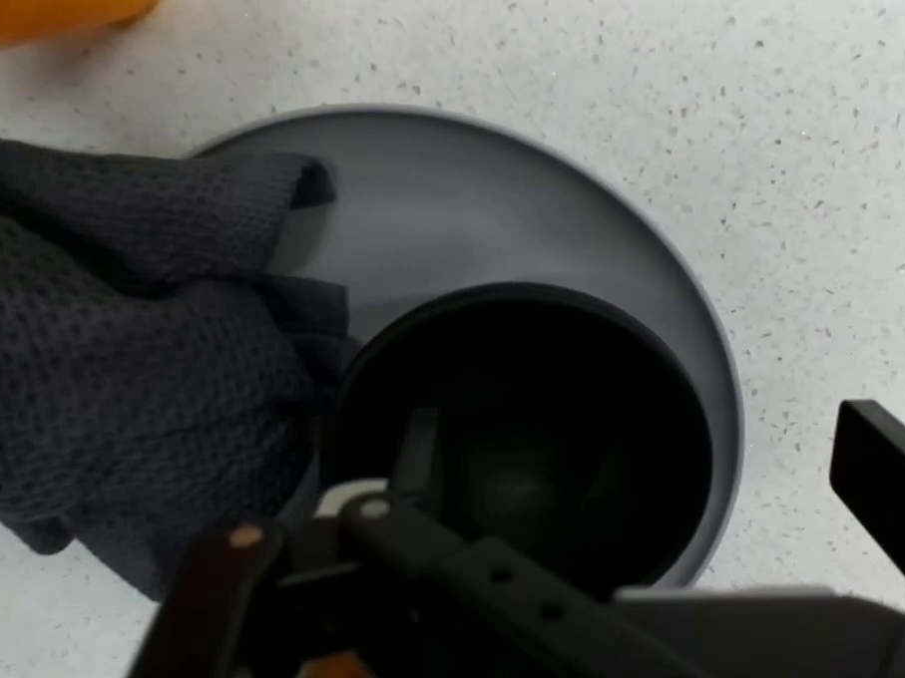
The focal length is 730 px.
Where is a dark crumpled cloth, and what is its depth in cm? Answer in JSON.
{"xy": [85, 398], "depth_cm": 19.9}
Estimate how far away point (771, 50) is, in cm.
23.3
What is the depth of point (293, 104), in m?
0.250
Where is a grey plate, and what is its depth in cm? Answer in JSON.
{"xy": [476, 213], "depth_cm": 25.8}
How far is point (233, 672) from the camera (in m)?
0.082
